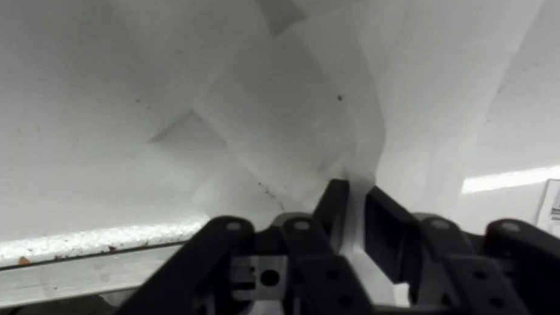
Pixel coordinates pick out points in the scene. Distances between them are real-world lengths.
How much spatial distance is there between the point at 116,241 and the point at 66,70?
0.231 feet

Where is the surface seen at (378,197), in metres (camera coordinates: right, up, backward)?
(0.033, -0.013, -0.152)

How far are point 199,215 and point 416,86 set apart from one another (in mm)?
101

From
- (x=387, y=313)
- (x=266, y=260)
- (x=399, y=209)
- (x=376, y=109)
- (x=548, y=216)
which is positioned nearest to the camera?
(x=387, y=313)

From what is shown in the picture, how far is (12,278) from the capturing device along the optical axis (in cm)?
17.6

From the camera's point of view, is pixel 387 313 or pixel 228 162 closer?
pixel 387 313

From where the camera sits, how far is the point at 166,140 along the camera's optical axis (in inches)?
6.71

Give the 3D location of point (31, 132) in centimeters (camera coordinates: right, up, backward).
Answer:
(-9.0, 0.9, -16.0)

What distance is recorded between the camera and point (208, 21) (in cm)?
15.9

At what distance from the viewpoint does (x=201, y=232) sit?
12.0 centimetres

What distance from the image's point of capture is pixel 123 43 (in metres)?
0.156

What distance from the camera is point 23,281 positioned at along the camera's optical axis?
17.7 centimetres

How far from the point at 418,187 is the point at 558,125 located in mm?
68

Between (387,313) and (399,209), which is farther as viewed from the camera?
(399,209)

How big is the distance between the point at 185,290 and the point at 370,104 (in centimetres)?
10.9

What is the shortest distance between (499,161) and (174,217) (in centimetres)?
14.3

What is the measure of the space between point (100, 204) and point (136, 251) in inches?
0.98

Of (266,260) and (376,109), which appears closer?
(266,260)

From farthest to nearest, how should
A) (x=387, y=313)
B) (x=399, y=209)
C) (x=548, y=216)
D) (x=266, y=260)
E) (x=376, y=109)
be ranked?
(x=548, y=216), (x=376, y=109), (x=399, y=209), (x=266, y=260), (x=387, y=313)

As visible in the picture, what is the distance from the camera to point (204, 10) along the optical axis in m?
0.157

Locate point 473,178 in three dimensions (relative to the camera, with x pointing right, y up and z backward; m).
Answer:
(0.085, -0.009, -0.201)

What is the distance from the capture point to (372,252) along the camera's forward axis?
15.4 cm

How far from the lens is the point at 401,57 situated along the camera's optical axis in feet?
0.567
